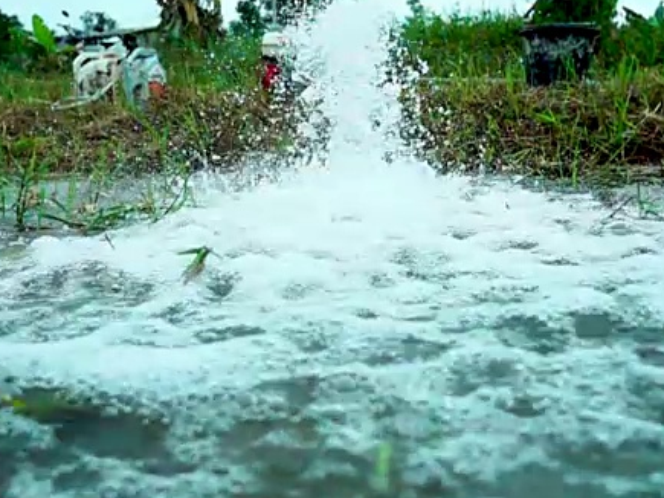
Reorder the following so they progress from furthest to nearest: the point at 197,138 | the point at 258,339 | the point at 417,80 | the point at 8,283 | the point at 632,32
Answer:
the point at 632,32, the point at 417,80, the point at 197,138, the point at 8,283, the point at 258,339

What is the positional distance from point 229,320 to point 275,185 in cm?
181

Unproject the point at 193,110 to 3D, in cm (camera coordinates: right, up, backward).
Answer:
(-81, 80, -472)

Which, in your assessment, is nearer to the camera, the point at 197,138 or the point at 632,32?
the point at 197,138

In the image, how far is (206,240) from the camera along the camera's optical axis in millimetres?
2050

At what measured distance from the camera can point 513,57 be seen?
6750 millimetres

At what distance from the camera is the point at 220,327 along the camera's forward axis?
1.32 m

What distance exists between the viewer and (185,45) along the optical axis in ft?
30.5

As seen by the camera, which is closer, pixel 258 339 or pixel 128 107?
pixel 258 339

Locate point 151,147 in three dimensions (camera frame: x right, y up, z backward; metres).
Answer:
(-0.89, 0.50, -4.03)

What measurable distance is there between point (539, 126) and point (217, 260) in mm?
2363

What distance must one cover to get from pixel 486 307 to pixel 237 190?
1837 mm

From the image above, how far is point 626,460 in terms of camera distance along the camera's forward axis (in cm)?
81

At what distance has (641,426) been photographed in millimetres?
884

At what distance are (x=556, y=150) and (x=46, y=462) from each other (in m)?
3.02

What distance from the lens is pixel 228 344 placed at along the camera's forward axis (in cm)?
123

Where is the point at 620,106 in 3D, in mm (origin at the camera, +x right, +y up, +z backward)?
(1275, 631, -3566)

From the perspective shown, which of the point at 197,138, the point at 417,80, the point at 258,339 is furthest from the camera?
the point at 417,80

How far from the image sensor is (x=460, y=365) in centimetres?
109

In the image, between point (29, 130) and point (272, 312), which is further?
point (29, 130)

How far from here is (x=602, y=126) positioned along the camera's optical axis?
11.7 ft

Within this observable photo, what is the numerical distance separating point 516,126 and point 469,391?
117 inches

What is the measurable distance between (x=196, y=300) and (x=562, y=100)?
2.92 m
